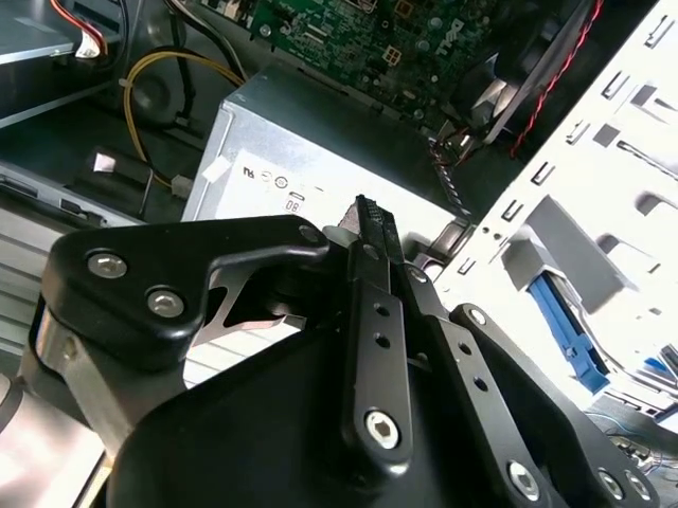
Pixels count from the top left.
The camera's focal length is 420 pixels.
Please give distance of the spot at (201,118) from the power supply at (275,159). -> 6.8 in
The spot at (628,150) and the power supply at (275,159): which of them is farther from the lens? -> the spot at (628,150)
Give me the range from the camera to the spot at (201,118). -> 13.6 in
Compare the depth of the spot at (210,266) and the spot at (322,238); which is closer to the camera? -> the spot at (210,266)
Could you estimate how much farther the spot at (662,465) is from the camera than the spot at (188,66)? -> 60.3 in
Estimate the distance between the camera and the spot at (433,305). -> 4.4 in
